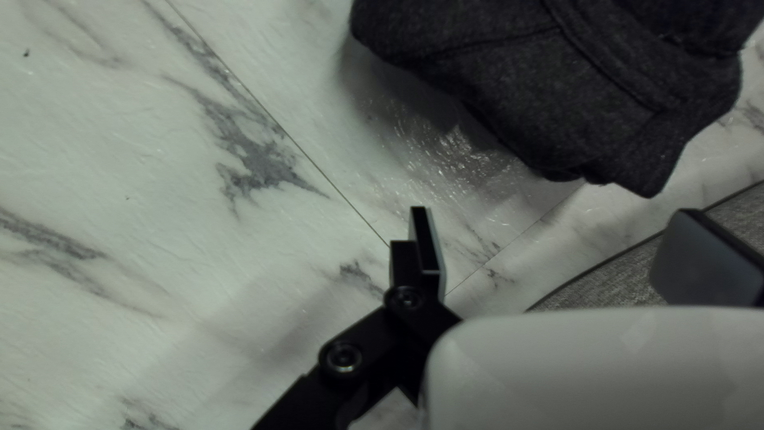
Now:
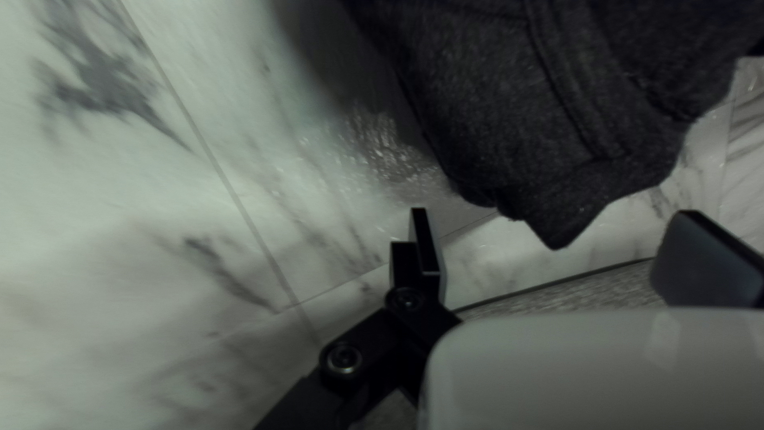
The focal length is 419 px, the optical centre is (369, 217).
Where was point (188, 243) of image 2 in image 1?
[343, 270]
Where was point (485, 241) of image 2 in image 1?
[589, 205]
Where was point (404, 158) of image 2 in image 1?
[494, 155]
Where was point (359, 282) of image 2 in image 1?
[485, 270]
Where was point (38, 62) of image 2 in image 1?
[218, 165]
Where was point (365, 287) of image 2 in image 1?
[491, 273]
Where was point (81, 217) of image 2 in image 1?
[265, 269]
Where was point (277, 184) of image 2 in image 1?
[398, 205]
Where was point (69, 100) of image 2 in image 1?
[242, 185]
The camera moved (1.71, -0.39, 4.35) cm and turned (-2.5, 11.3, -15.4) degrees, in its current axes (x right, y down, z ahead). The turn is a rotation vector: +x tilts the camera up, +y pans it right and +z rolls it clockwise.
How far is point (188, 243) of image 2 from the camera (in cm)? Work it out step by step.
Same point in image 1: (343, 270)
Lens distortion: small
Without the rotation = (343, 270) rotated by (2.5, -11.3, 15.4) degrees = (248, 233)
Parallax in x = 248 − 188 = 60 px
Pixels from centre = 248 − 369 = -121 px
Depth = (focal length × move right − pixels from centre × move ahead) ÷ parallax = (419 × 1.71 − (-121) × 4.35) ÷ 60 = (716.49 − (-526.35)) ÷ 60 = 1242.84 ÷ 60 = 20.7 cm
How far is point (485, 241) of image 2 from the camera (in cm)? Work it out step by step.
Same point in image 1: (589, 205)
Lens distortion: small
Without the rotation = (589, 205) rotated by (2.5, -11.3, 15.4) degrees = (491, 232)
Parallax in y = 232 − 241 = -9 px, too small to triangulate
Depth by eye ≈ 26.7 cm
